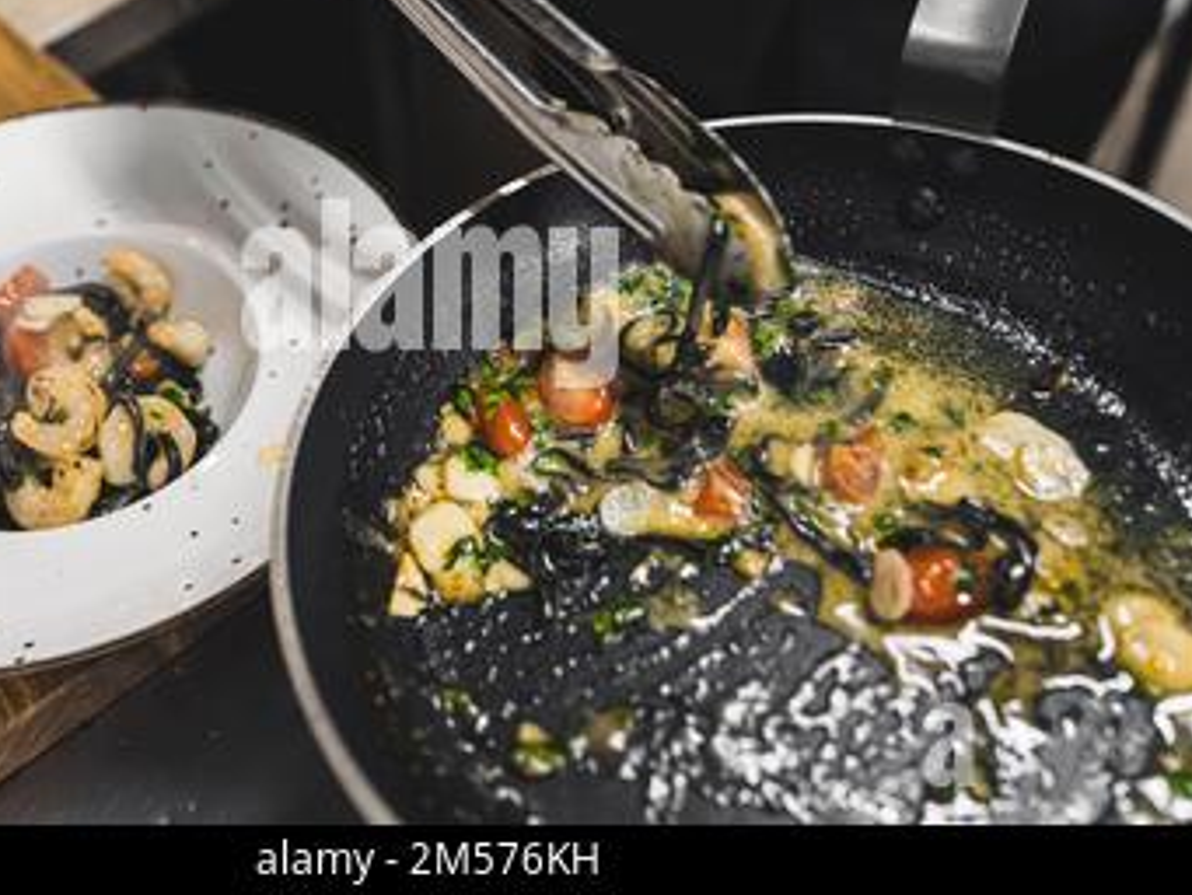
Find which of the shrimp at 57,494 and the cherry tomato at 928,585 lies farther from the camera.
the shrimp

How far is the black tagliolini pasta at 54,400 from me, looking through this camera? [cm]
roughly 73 cm

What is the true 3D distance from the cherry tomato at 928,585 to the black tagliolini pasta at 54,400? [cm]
roughly 31 cm

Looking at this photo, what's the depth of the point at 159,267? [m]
roughly 0.81 m

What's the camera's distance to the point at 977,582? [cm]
roughly 61 cm

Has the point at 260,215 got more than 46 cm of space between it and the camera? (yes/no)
yes

